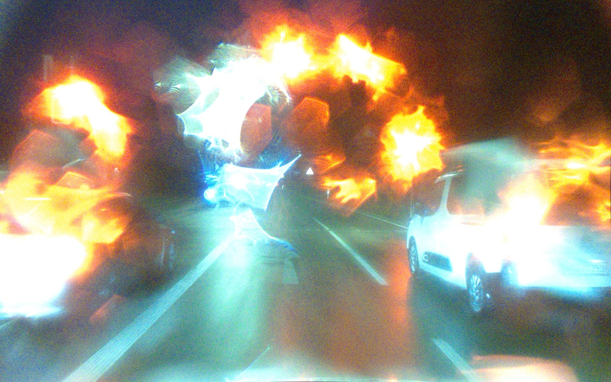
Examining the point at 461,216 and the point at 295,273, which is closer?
the point at 461,216

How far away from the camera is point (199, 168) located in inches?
1292

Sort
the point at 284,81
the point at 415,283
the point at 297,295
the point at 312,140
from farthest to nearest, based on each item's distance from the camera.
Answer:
the point at 312,140
the point at 284,81
the point at 415,283
the point at 297,295

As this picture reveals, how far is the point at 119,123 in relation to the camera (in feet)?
40.6

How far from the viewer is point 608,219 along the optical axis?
5.16 m

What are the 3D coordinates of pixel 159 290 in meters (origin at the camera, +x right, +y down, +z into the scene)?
(-2.12, 1.37, 7.22)

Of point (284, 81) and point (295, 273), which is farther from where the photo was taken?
point (284, 81)

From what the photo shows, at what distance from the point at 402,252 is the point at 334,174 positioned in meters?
48.2

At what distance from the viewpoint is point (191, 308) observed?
646cm

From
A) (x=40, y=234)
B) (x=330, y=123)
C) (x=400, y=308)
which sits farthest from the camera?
(x=330, y=123)

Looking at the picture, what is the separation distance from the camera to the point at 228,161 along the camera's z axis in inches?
1609

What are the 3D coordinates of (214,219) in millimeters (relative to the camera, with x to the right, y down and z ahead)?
(-6179, 1928, 32956)

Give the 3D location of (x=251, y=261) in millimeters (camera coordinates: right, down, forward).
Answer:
(-1191, 1403, 10324)

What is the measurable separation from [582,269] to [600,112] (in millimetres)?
13517

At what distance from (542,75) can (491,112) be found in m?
4.35

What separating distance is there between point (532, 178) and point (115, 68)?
10.0 m

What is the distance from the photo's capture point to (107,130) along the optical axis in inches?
481

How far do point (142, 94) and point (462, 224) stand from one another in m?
8.59

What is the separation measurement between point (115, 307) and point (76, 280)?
87cm

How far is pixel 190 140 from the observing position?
106 feet

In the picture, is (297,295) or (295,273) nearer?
(297,295)

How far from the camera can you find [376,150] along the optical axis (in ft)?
152

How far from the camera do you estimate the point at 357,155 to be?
5450cm
